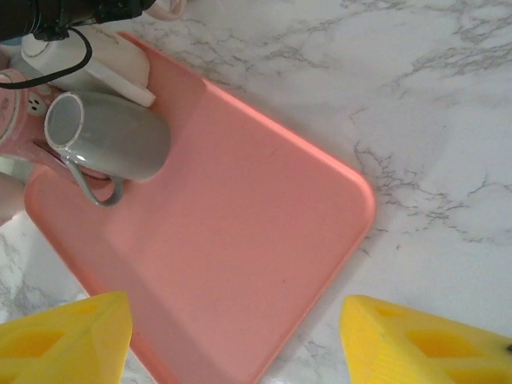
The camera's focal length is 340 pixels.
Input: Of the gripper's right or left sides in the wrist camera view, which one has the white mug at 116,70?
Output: left
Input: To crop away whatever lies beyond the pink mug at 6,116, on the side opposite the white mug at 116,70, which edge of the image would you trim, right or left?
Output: left
